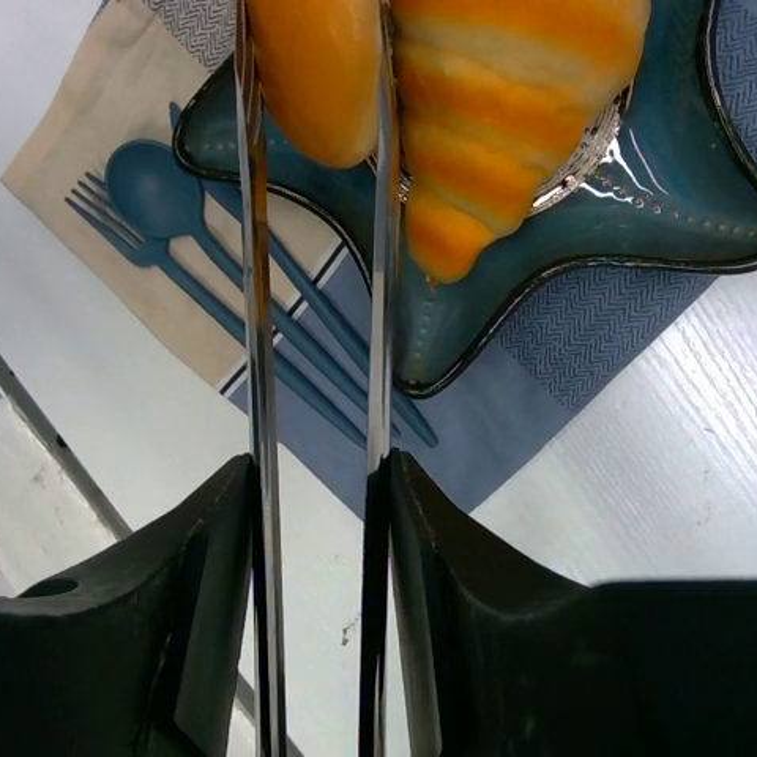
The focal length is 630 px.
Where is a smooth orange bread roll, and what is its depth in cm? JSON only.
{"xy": [316, 71], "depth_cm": 15.4}
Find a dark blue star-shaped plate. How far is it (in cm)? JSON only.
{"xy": [660, 190], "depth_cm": 21.6}
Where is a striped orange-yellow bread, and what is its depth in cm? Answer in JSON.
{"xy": [499, 126], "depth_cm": 18.5}
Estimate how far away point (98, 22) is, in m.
0.262
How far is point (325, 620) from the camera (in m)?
0.322
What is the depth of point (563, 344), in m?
0.248
